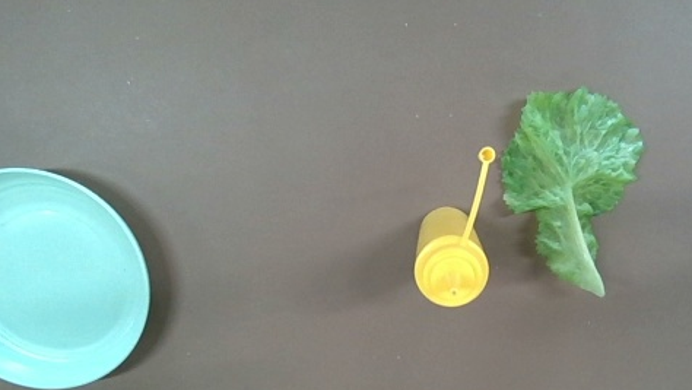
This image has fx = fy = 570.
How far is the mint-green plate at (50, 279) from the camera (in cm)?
52.2
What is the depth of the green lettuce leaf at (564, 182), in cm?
47.2
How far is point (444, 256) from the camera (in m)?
0.352
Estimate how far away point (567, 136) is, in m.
0.466
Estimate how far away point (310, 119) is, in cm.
47.7
